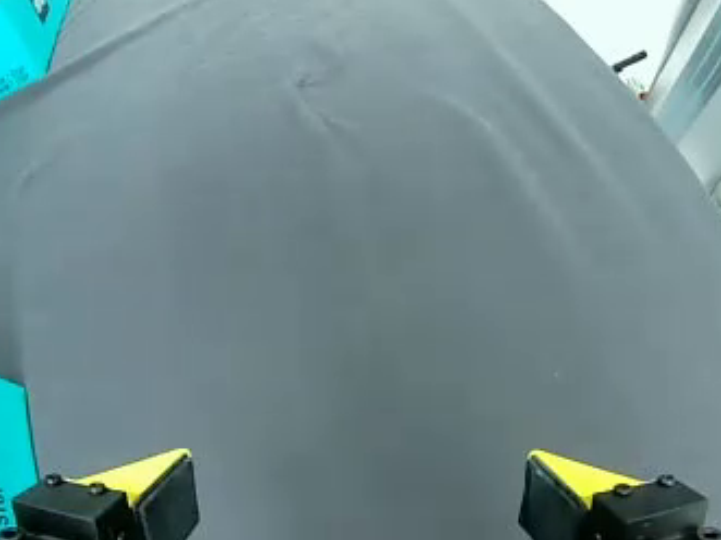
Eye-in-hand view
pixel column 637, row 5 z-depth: 189.6 cm
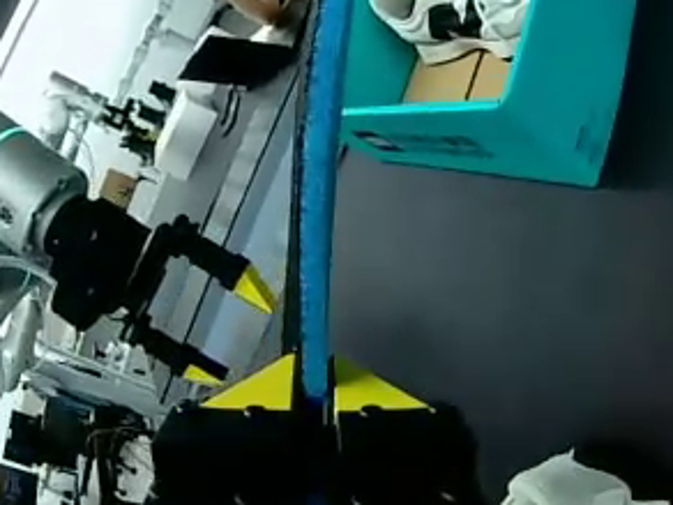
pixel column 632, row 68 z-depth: 35.2 cm
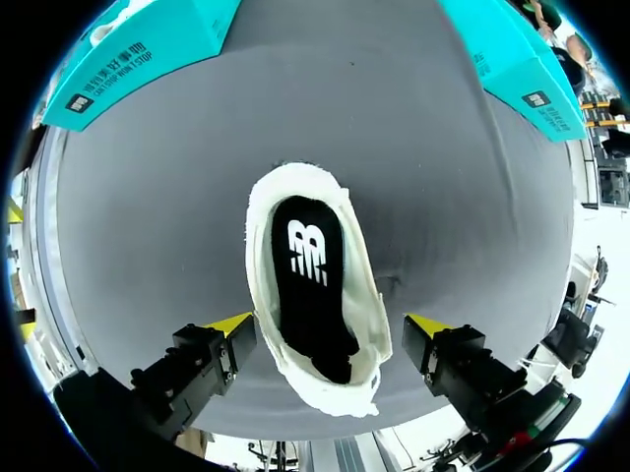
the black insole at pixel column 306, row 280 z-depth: 17.2 cm
